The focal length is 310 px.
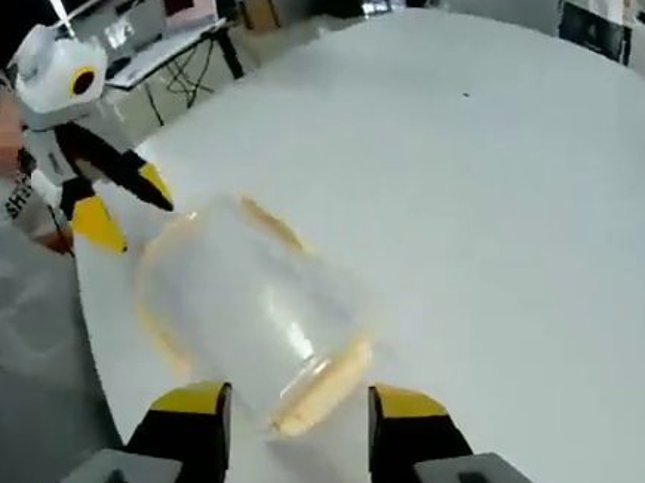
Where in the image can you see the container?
(243, 304)

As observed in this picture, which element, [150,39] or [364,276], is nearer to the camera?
[364,276]

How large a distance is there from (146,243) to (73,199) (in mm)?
189

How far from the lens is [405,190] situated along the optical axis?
12.19 inches

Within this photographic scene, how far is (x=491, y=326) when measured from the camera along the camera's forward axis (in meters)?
0.205

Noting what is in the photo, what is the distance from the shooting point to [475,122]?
14.25 inches

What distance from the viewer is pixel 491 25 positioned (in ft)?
2.163

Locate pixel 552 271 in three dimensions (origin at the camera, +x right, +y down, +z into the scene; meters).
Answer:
(0.198, 0.024, 0.216)

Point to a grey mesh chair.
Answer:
(6, 363)

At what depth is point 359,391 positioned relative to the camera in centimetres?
20.1

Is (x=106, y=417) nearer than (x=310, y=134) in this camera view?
Yes

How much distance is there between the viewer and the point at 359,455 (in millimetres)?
171

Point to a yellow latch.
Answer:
[321,390]

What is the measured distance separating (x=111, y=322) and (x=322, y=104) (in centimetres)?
43.0

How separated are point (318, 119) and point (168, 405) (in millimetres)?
429

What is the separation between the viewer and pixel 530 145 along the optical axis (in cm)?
31.4

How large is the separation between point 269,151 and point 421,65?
34.9 centimetres

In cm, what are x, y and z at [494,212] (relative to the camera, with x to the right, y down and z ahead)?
(16.5, -2.8, 26.8)

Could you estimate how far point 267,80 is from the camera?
606mm

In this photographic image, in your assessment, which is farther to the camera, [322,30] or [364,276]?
[322,30]
